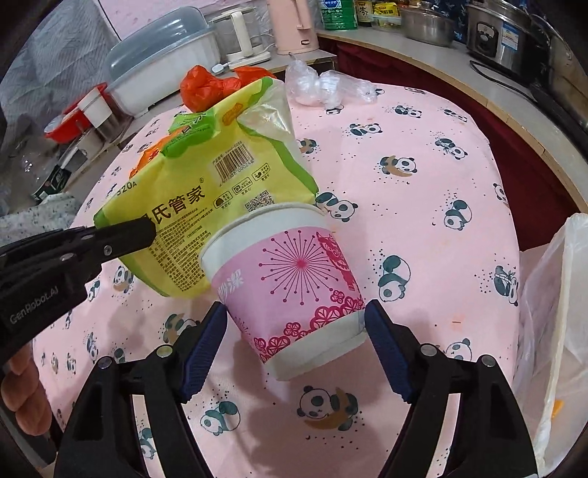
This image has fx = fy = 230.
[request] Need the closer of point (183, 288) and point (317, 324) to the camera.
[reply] Point (317, 324).
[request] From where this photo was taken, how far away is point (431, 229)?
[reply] About 14.8cm from the camera.
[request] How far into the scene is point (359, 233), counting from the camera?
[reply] I'd say 16.0cm.
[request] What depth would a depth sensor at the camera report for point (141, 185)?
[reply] It's about 10.4cm away.
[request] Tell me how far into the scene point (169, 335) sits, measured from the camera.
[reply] The depth is 14.8cm.
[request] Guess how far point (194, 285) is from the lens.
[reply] 14.6cm.
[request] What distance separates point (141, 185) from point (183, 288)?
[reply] Somewhere around 7.6cm.
